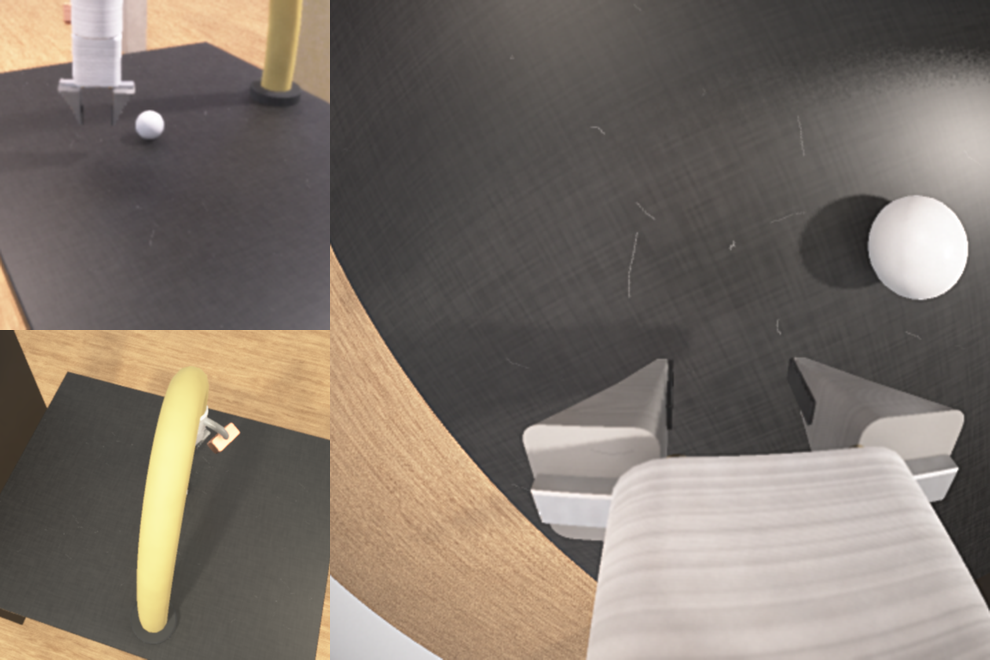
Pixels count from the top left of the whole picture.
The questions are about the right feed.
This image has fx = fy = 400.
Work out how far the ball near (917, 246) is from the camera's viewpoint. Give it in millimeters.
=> 111
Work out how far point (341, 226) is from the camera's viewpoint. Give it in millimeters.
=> 162
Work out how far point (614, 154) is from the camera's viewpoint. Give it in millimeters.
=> 143
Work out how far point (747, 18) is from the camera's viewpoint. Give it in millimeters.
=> 116
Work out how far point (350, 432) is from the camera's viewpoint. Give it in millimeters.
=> 1435
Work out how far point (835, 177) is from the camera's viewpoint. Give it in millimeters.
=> 138
